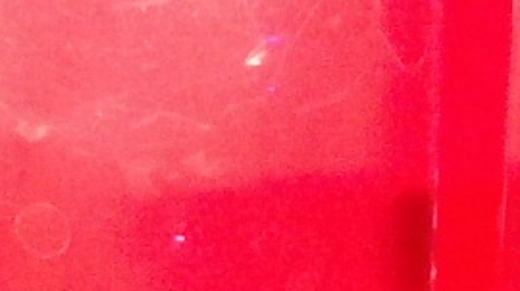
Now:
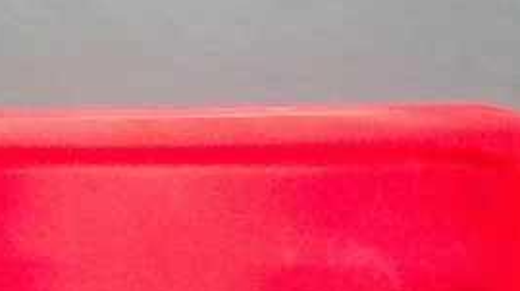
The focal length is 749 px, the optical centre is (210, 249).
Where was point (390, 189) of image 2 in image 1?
out of view
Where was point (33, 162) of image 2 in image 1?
out of view
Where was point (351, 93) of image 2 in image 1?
out of view
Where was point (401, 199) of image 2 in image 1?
out of view
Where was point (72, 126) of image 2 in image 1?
out of view
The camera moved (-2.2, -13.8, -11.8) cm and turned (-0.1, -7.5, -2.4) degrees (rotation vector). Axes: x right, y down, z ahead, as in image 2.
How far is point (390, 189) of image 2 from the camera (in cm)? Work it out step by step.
Same point in image 1: out of view, so can't triangulate
Depth by eye ~ 27.1 cm
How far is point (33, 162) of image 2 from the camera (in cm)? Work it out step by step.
Same point in image 1: out of view, so can't triangulate
Depth by eye ~ 29.8 cm
